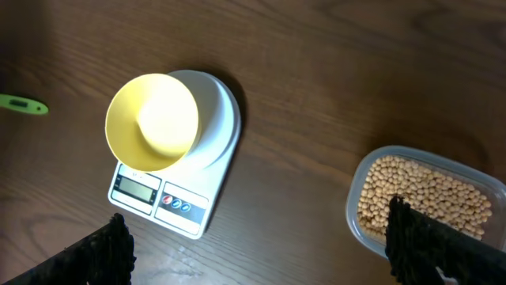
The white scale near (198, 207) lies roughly 10.6 in from the fingertips.
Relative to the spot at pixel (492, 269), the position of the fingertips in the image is higher.
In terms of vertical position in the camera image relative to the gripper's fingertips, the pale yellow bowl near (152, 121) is further up.
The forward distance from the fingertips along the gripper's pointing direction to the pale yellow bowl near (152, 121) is 10.0 in.
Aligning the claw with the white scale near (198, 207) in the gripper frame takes 2.8 in left and 6.1 in down.
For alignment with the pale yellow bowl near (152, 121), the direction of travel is left.
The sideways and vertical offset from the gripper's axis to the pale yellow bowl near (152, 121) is 5.3 in left and 1.9 in down.
